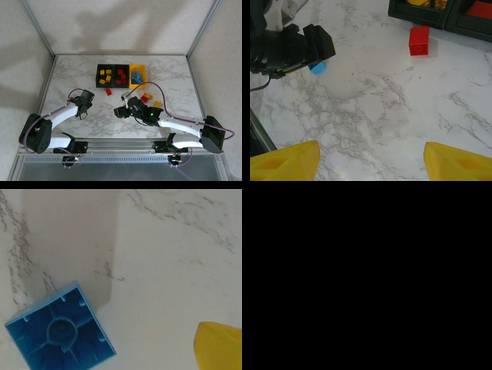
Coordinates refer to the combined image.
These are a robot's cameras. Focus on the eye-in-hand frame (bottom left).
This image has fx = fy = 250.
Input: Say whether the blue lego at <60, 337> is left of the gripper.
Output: yes
